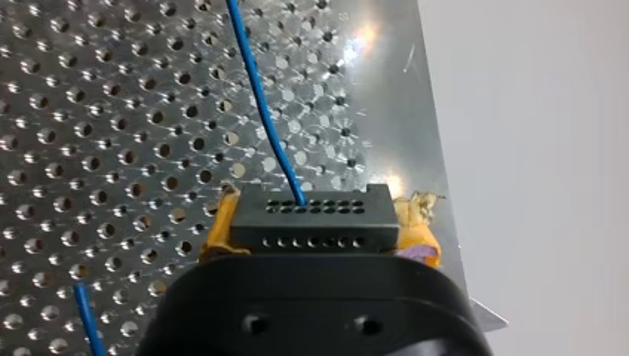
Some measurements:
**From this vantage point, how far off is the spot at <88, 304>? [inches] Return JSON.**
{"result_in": 10.9}

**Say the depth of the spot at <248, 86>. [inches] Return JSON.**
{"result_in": 11.2}

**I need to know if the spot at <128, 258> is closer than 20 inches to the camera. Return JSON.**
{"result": true}

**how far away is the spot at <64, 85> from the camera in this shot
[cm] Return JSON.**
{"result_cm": 27.2}

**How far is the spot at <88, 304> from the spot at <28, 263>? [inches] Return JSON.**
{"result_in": 1.7}

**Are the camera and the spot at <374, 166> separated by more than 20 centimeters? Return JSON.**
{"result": true}

